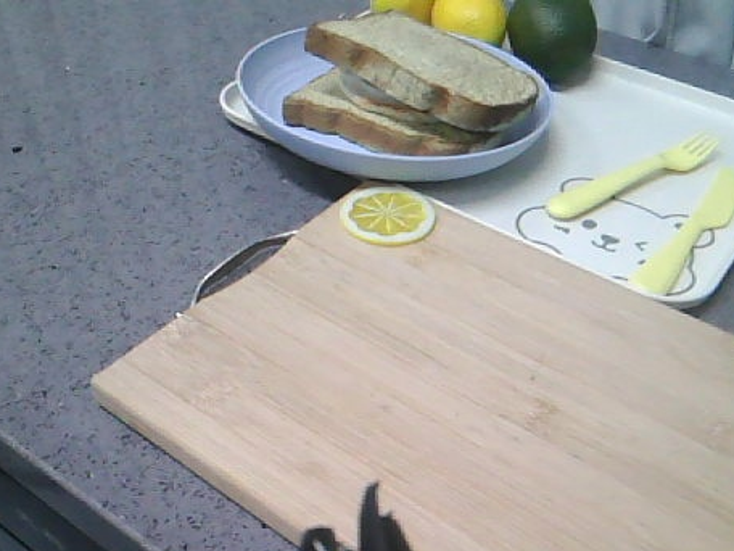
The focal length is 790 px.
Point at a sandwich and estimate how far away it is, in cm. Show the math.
Pixel: (411, 89)
Edge pixels: (333, 65), (517, 119)
Span in the image = √((517 − 333)² + (119 − 65)²) = 192 px
True span ≈ 12.6 cm
Distance from the camera = focal length × true span ÷ span in the image = 790 × 12.6 ÷ 192 = 51.8 cm
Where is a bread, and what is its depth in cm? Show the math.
Pixel: (321, 105)
Edge pixels: (297, 92), (487, 148)
Span in the image = √((487 − 297)² + (148 − 92)²) = 198 px
True span ≈ 13.9 cm
Distance from the camera = focal length × true span ÷ span in the image = 790 × 13.9 ÷ 198 = 55.5 cm
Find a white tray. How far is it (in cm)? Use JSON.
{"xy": [625, 113], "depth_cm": 61.5}
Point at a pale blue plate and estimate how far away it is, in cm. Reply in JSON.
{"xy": [277, 65], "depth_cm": 59.8}
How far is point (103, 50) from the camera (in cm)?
67.1
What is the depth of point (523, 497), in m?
0.348
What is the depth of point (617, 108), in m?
0.619
